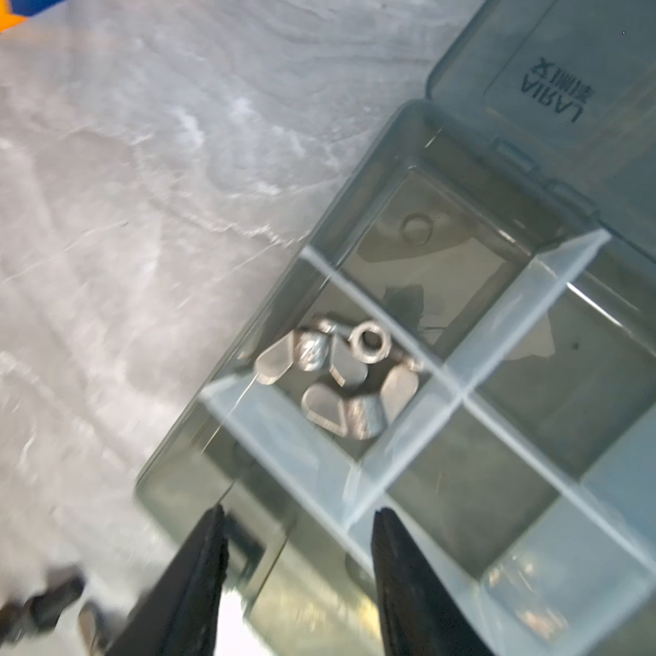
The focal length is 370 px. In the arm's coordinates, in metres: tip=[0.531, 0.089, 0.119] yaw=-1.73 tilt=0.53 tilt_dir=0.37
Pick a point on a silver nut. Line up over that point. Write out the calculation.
Silver nut: at (370, 351)
Where the gripper would land: (343, 432)
Error right in the picture ≈ 0.013 m
Error up in the picture ≈ 0.035 m
Picture right, in the arm's axes = (cos(yaw), sin(yaw)) = (cos(-1.73), sin(-1.73)) = (-0.159, -0.987)
Picture up, in the arm's axes = (-sin(yaw), cos(yaw)) = (0.987, -0.159)
Move = error right · picture right + error up · picture up = 0.013 · (-0.159, -0.987) + 0.035 · (0.987, -0.159) = (0.032, -0.018) m
Target = tip + move = (0.531, 0.089) + (0.032, -0.018) = (0.563, 0.071) m
Distance to move = √(0.032² + (-0.018)²) = 0.037 m
Lined up before the move (within 0.02 m)? 0.037 ≥ 0.02, so no
